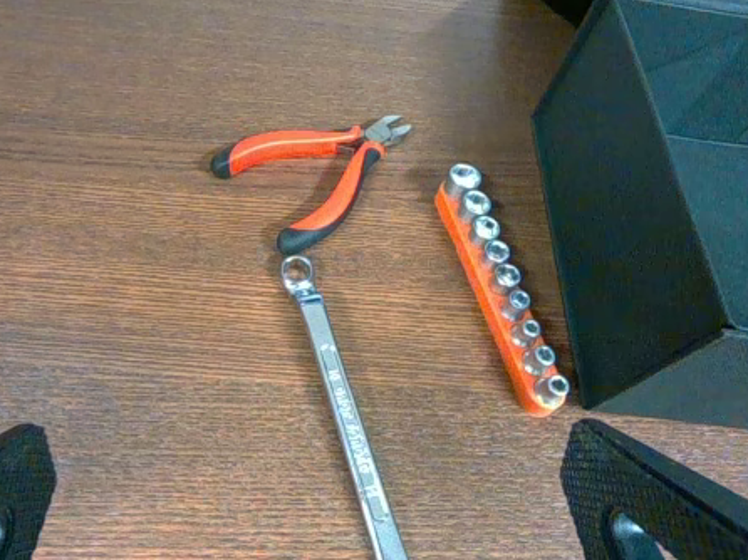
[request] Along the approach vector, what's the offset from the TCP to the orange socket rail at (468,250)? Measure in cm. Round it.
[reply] Around 16 centimeters to go.
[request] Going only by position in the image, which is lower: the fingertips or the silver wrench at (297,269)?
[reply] In the image, the fingertips appear lower than the silver wrench at (297,269).
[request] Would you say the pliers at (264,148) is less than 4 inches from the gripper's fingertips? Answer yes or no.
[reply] no
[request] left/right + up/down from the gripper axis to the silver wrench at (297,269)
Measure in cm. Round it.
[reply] In the gripper frame, pointing the fingers straight at the silver wrench at (297,269) calls for a shift of 1 centimeter to the left and 4 centimeters down.
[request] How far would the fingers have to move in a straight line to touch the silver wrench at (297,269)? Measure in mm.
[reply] Around 160 millimeters to the silver wrench at (297,269).
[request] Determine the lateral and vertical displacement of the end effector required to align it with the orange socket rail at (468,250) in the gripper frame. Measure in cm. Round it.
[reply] Move the gripper 7 centimeters to the right and 4 centimeters down.
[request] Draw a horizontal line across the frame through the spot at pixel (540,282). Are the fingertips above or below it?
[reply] The fingertips appear below the spot at pixel (540,282) in the frame.
